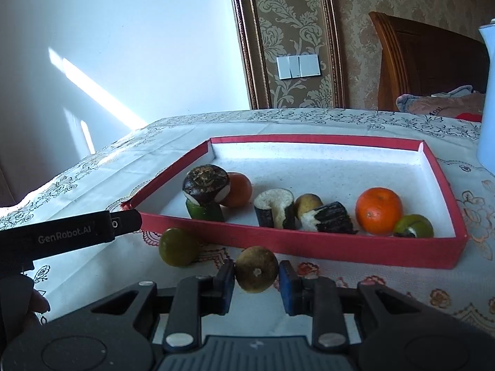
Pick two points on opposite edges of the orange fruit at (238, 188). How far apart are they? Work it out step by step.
Physical span: about 3.7 cm
Edges: (233, 208), (242, 174)
Apparent span = sqrt((242 - 233)^2 + (208 - 174)^2) = 35 px
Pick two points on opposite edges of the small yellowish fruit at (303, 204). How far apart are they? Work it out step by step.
Physical span: about 2.3 cm
Edges: (295, 209), (318, 196)
Apparent span = sqrt((318 - 295)^2 + (209 - 196)^2) = 26 px
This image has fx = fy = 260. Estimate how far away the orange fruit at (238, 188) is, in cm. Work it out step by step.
Depth = focal length * physical span / apparent span = 260 * 3.7 / 35 = 27.5 cm
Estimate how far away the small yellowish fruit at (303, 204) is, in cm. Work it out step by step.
Depth = focal length * physical span / apparent span = 260 * 2.3 / 26 = 23.0 cm
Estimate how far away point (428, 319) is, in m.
0.056
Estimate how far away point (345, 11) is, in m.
0.869
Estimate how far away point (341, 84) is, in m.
0.982
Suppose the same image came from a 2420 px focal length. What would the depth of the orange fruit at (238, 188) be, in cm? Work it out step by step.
Depth = focal length * physical span / apparent span = 2420 * 3.7 / 35 = 255.8 cm
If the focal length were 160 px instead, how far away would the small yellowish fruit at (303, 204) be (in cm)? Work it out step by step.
Depth = focal length * physical span / apparent span = 160 * 2.3 / 26 = 14.2 cm
